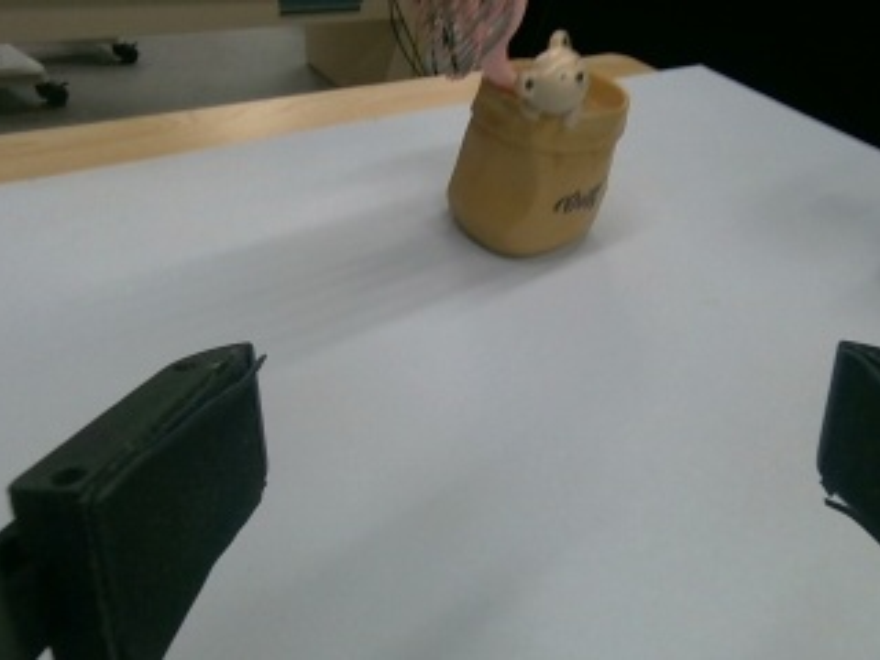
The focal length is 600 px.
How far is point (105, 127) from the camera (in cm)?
38.3
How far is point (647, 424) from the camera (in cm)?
24.2
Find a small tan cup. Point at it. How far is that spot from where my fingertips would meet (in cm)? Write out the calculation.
Where the fingertips would meet: at (530, 370), depth ≈ 11.4 cm
Small tan cup: at (529, 180), depth ≈ 28.3 cm
Forward = object depth - fingertip depth = 28.3 - 11.4 = 16.9 cm
Right of the fingertips ≈ 1.4 cm
Down from the fingertips ≈ -7.9 cm
Distance = √(forward² + right² + down²) = √(16.9² + 1.4² + (-7.9)²) = 18.7 cm
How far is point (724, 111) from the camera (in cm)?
54.1
